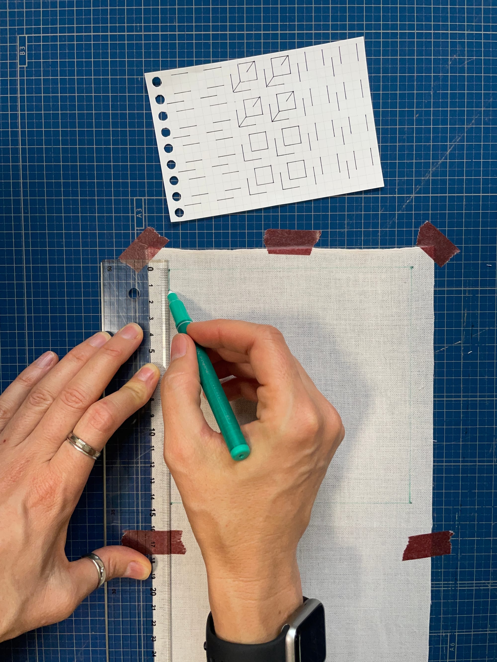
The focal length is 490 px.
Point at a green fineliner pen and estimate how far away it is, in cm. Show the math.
Position in the image: (213, 387)
Edge pixels: (170, 292), (243, 459)
Apparent span = sqrt((243 - 170)^2 + (459 - 292)^2) = 182 px
True span ≈ 9.5 cm
Depth = focal length * true span / apparent span = 490 * 9.5 / 182 = 25.6 cm
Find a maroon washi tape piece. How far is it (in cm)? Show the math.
Position in the image: (154, 541)
Edge pixels: (120, 539), (184, 545)
Apparent span = sqrt((184 - 120)^2 + (545 - 539)^2) = 64 px
True span ≈ 4.1 cm
Depth = focal length * true span / apparent span = 490 * 4.1 / 64 = 31.4 cm
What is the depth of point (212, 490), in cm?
24.4
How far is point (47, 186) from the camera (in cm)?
31.8
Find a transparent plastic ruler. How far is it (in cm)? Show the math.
Position in the image: (160, 465)
Edge pixels: (157, 263), (164, 660)
Apparent span = sqrt((164 - 157)^2 + (660 - 263)^2) = 397 px
True span ≈ 25.4 cm
Depth = focal length * true span / apparent span = 490 * 25.4 / 397 = 31.4 cm
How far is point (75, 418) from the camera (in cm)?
28.7
